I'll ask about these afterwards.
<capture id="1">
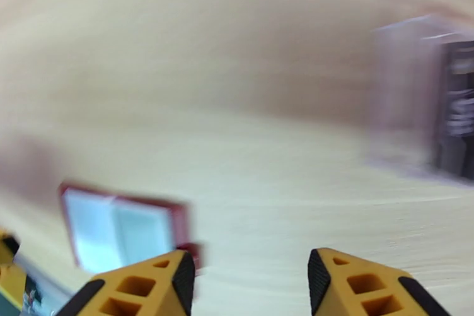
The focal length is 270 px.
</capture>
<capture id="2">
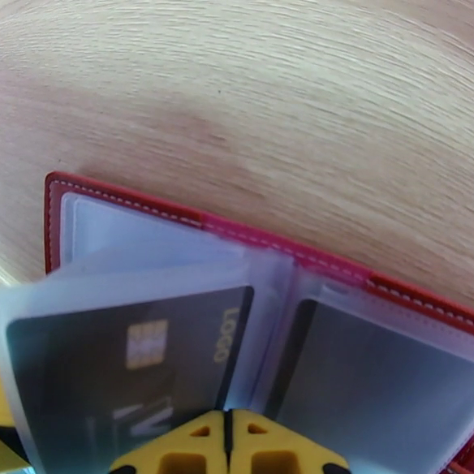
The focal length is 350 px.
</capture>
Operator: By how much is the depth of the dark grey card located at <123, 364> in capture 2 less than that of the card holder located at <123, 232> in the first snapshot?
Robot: 146 millimetres
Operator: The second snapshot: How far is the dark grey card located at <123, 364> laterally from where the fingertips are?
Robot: 22 millimetres left
